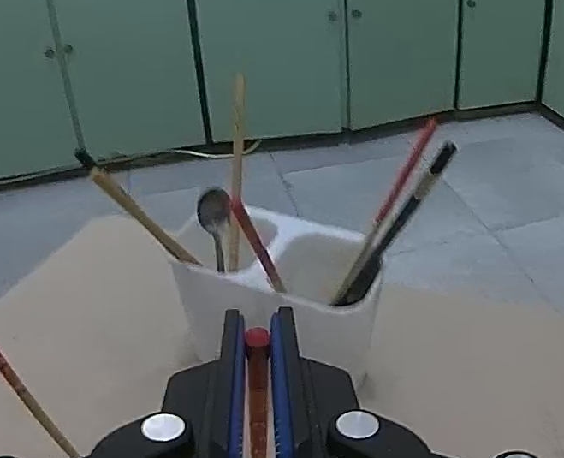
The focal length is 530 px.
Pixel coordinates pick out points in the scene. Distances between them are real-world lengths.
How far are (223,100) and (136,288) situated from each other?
1285 mm

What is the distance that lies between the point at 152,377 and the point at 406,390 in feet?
0.69

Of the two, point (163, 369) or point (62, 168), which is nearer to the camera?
point (163, 369)

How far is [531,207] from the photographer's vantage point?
58.52 inches

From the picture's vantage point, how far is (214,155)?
182.5cm

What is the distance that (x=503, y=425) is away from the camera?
367 millimetres

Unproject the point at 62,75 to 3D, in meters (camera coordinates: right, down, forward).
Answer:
(-0.709, -0.488, 1.540)

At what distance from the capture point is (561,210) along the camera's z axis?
4.786 ft

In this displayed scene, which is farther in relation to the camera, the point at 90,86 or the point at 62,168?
the point at 62,168

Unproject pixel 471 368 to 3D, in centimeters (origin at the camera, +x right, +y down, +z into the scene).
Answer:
(16.1, 12.0, 41.7)

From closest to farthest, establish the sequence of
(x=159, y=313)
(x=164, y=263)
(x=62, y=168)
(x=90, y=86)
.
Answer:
(x=159, y=313)
(x=164, y=263)
(x=90, y=86)
(x=62, y=168)

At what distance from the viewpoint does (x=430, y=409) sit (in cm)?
38.7

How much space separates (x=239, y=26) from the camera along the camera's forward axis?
1575 millimetres

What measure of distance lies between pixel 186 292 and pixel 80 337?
15.9 cm

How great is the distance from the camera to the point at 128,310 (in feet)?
1.64

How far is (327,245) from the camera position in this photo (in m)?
0.38

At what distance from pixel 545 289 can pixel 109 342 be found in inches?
43.39

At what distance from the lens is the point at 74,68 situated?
5.046ft

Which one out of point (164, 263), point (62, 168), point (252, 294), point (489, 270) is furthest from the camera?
point (62, 168)

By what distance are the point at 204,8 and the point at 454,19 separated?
0.89 metres

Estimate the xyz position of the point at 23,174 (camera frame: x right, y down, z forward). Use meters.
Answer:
(-0.917, -0.184, 1.702)

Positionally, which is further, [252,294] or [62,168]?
[62,168]

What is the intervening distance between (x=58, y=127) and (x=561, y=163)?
1761mm
